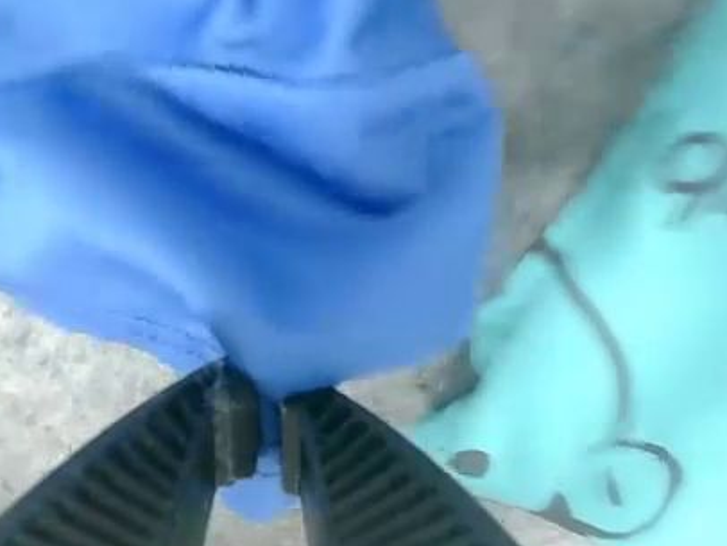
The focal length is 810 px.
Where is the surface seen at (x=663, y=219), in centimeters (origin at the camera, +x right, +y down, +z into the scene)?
(5.9, -1.1, 16.6)

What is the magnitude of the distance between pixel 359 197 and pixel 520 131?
5.3cm

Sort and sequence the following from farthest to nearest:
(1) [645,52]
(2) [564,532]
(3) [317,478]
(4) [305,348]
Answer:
(2) [564,532], (1) [645,52], (4) [305,348], (3) [317,478]

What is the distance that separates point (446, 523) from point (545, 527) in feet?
0.51

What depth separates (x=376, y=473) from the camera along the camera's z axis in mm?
106

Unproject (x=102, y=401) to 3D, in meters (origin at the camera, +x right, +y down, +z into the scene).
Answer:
(-0.070, 0.035, 0.214)

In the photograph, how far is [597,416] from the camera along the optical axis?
188mm

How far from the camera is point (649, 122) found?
162mm

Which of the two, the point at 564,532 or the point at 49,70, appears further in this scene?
the point at 564,532

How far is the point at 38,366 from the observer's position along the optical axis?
208 millimetres

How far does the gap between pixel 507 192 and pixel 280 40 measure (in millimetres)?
70

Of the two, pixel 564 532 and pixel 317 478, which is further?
pixel 564 532

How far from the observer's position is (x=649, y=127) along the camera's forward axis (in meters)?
0.16

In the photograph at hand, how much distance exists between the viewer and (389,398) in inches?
8.56

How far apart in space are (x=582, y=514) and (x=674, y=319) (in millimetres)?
55

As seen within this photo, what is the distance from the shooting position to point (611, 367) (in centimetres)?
18.3

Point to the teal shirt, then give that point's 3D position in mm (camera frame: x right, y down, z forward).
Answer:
(695, 269), at (67, -1, 171)

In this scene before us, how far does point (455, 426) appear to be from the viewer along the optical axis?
0.19 meters
